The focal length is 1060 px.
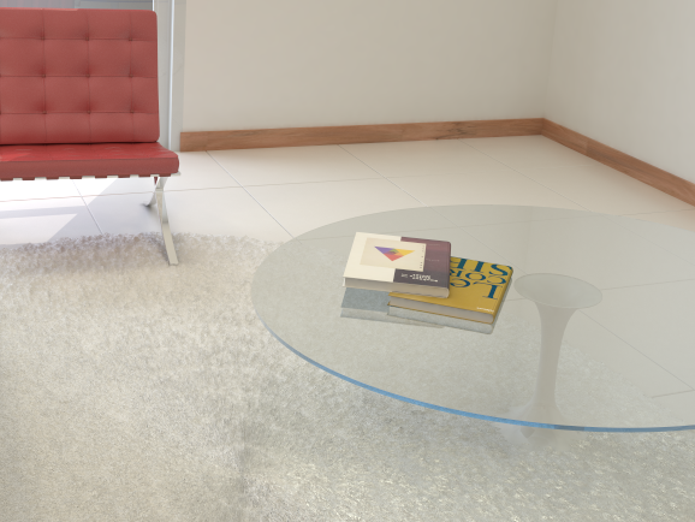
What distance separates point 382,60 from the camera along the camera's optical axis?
5362mm

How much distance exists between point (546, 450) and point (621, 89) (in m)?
2.92

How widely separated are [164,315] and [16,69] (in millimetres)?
1187

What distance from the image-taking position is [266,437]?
2.73 m

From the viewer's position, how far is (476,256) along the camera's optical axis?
2918 millimetres

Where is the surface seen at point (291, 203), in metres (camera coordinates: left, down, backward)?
(0.24, -0.24, -4.49)

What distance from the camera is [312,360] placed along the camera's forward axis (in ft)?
7.48

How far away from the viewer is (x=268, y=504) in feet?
8.12

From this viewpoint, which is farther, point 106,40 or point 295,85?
point 295,85

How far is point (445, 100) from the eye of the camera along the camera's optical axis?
5596 millimetres

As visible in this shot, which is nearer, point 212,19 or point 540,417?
point 540,417

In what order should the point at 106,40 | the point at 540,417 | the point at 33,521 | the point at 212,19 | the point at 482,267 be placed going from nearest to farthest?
the point at 540,417
the point at 33,521
the point at 482,267
the point at 106,40
the point at 212,19

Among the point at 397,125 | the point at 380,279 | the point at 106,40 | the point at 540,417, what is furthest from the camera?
the point at 397,125

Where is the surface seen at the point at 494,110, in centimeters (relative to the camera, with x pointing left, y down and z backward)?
(-80, -82, -574)

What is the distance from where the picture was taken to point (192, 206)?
437cm

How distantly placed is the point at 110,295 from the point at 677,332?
5.89 ft

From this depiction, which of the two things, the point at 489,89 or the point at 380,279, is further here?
the point at 489,89

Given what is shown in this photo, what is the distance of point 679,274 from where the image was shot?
2.90 meters

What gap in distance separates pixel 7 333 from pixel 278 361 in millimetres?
806

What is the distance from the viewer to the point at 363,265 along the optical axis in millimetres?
2658

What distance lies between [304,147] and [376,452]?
2.83 metres

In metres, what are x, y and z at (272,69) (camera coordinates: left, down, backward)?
(0.37, -0.94, -5.14)

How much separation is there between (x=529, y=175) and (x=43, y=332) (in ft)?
8.92
